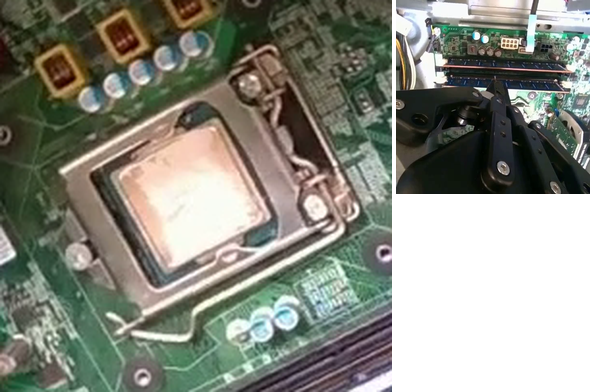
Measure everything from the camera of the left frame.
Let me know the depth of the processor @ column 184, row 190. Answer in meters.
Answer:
Approx. 0.201 meters.
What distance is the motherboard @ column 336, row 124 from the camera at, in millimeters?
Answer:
Approx. 198 millimeters.
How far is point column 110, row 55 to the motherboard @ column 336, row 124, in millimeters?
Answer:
Approx. 61 millimeters.
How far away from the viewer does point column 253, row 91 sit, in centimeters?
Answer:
Approx. 19.9 centimeters.
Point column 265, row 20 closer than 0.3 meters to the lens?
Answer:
Yes.
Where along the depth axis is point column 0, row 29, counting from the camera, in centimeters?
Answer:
Approx. 20.9 centimeters.
